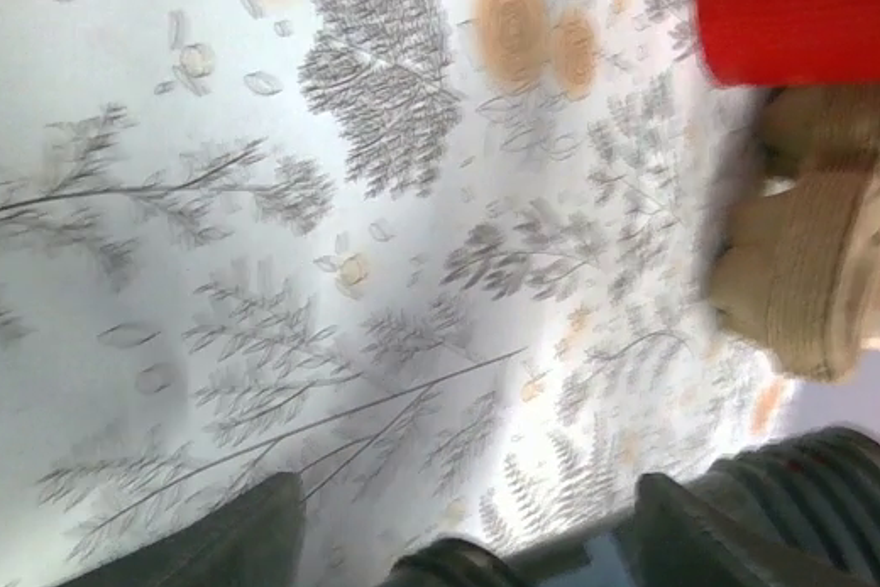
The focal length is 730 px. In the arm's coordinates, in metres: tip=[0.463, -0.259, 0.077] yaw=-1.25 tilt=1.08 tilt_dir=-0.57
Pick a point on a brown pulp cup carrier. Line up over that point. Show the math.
Brown pulp cup carrier: pixel (794, 269)
Going straight down, the gripper lands at: (268, 420)
Error right in the picture ~ 0.286 m
Error up in the picture ~ 0.014 m
Picture right, in the arm's axes = (cos(yaw), sin(yaw)) = (cos(-1.25), sin(-1.25)) = (0.315, -0.949)
Picture up, in the arm's axes = (-sin(yaw), cos(yaw)) = (0.949, 0.315)
Move = error right * picture right + error up * picture up = 0.286 * (0.315, -0.949) + 0.014 * (0.949, 0.315) = (0.103, -0.267) m
New position = tip + move = (0.463, -0.259) + (0.103, -0.267) = (0.566, -0.526) m
Distance to move = sqrt(0.103**2 + (-0.267)**2) = 0.286 m
Lined up before moving (within 0.02 m)? 0.286 >= 0.02, so no
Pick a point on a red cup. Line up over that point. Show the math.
Red cup: pixel (794, 27)
Going straight down, the gripper lands at: (268, 420)
Error right in the picture ~ 0.254 m
Error up in the picture ~ 0.123 m
Picture right, in the arm's axes = (cos(yaw), sin(yaw)) = (cos(-1.25), sin(-1.25)) = (0.315, -0.949)
Picture up, in the arm's axes = (-sin(yaw), cos(yaw)) = (0.949, 0.315)
Move = error right * picture right + error up * picture up = 0.254 * (0.315, -0.949) + 0.123 * (0.949, 0.315) = (0.197, -0.202) m
New position = tip + move = (0.463, -0.259) + (0.197, -0.202) = (0.660, -0.461) m
Distance to move = sqrt(0.197**2 + (-0.202)**2) = 0.282 m
Lined up before moving (within 0.02 m)? 0.282 >= 0.02, so no
